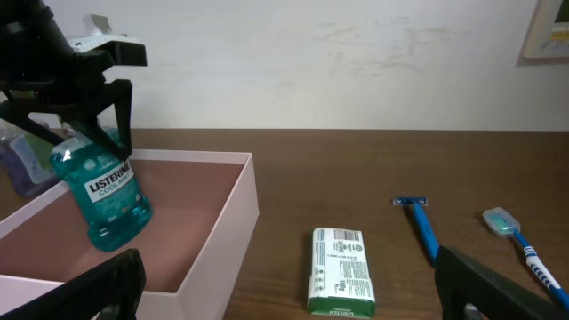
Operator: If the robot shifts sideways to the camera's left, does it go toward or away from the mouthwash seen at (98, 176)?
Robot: Toward.
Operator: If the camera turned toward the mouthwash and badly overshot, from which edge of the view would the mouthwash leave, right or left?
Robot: Right.
